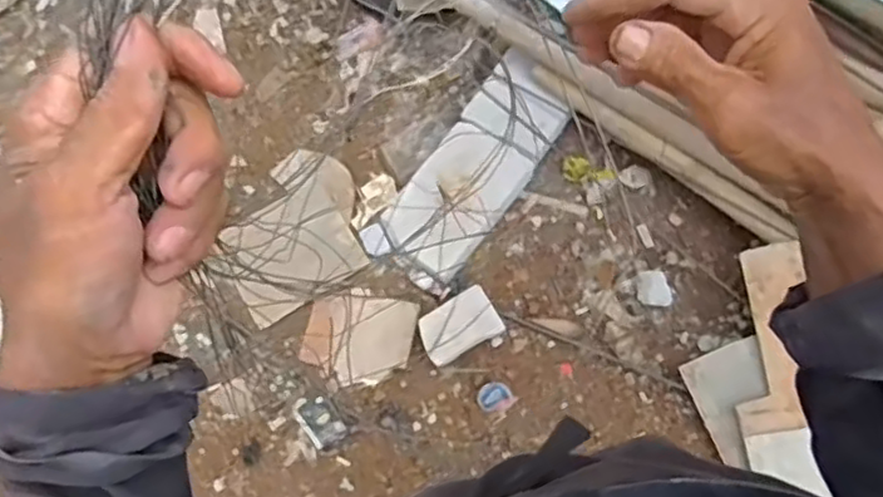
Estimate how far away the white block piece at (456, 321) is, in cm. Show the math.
Endpoints: (422, 347), (494, 307)
Actual size ≈ 18.3 cm
Size in the image = sqrt((494 - 422)^2 + (347 - 307)^2) = 82 px
Focal length ≈ 720 px
Depth = focal length * actual size / size in the image = 720 * 18.3 / 82 = 160.7 cm
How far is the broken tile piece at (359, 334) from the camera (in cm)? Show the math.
Endpoints: (302, 338), (415, 337)
Actual size ≈ 25.2 cm
Size in the image = sqrt((415 - 302)^2 + (338 - 337)^2) = 113 px
Depth = focal length * actual size / size in the image = 720 * 25.2 / 113 = 160.6 cm
